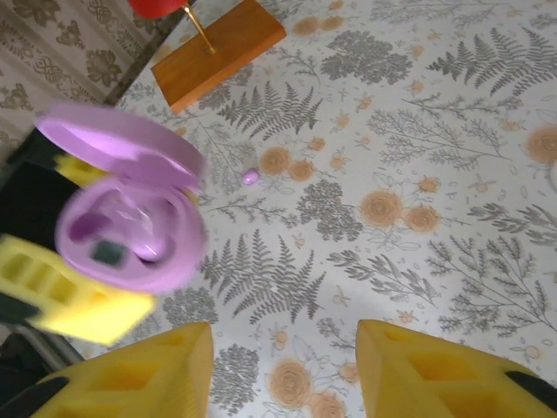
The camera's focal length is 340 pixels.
[request] Which has the larger depth value, the case at x=130, y=226 or the point at x=57, y=22?
A: the point at x=57, y=22 B: the case at x=130, y=226
[reply] A: the point at x=57, y=22
[request] Report the depth value at the point at x=265, y=199.
A: 411 millimetres B: 268 millimetres
[reply] A: 411 millimetres
[request] How do the point at x=295, y=304 and the point at x=385, y=53 compare, which is closer to the camera?
A: the point at x=385, y=53 B: the point at x=295, y=304
[reply] B: the point at x=295, y=304
[request] What is the Euclidean distance between the point at x=539, y=52 and the case at x=130, y=226?
A: 940 millimetres B: 220 millimetres C: 454 millimetres
[reply] C: 454 millimetres
